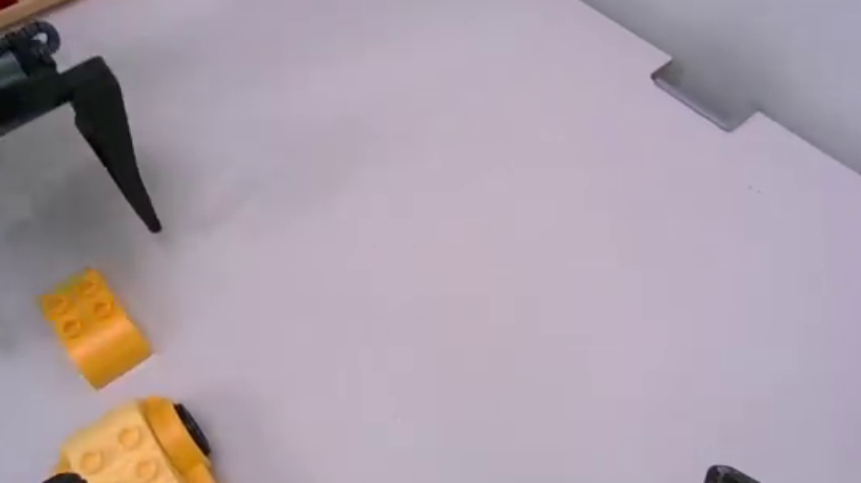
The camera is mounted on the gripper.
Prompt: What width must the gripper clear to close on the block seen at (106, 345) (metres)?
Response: ~0.03m

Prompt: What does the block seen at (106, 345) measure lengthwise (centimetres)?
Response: ~6cm

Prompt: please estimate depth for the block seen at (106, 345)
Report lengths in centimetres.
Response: ~30cm

